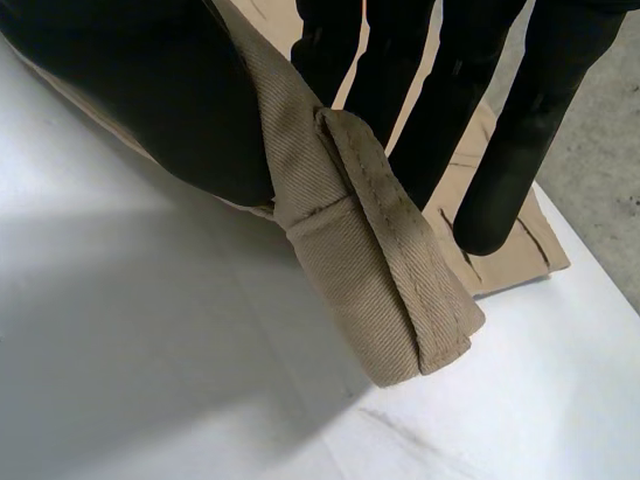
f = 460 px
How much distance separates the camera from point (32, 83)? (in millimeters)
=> 176
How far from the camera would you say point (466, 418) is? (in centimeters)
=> 21.4
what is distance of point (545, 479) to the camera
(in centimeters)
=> 22.5
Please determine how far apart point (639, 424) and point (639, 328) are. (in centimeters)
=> 21.8
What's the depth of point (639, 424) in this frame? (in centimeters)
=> 33.7
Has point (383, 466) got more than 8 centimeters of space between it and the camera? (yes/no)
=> yes
